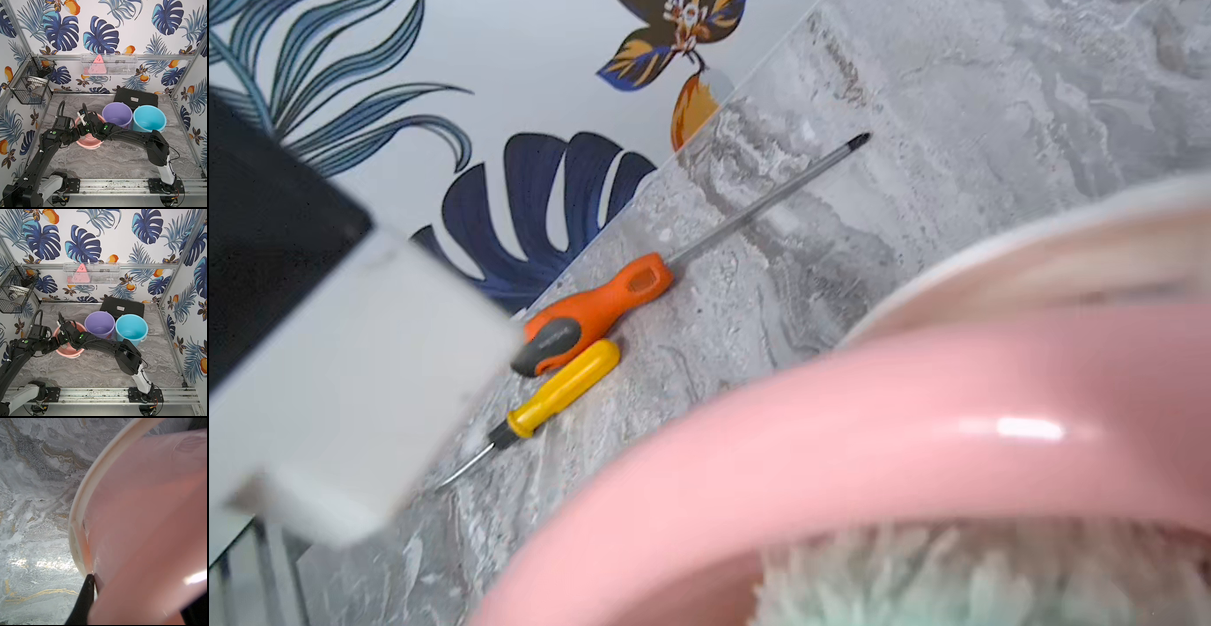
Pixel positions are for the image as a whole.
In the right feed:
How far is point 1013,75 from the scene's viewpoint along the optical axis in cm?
32.9

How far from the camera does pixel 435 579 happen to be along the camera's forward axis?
0.37 meters

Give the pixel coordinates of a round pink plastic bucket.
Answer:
(915, 425)

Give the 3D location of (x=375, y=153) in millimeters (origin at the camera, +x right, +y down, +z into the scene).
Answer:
(-185, -86, 384)

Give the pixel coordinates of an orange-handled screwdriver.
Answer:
(597,310)

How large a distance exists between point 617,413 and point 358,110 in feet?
0.69

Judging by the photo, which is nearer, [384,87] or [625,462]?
[625,462]

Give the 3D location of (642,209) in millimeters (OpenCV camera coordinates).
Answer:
(-43, -70, 444)

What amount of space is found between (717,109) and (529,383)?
245 millimetres

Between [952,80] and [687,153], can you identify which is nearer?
[952,80]

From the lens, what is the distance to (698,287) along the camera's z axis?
0.38 metres

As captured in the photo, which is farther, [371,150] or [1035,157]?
[371,150]

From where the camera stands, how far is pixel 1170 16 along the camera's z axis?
29.0 centimetres

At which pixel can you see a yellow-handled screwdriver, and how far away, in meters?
(559, 393), 0.372 meters

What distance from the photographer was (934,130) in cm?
34.1

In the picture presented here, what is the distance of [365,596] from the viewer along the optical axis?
39.3 cm

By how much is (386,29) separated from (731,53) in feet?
0.75

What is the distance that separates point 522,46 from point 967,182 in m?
0.29

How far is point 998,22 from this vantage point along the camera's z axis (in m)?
0.36

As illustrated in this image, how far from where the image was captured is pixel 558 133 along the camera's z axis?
0.43 m
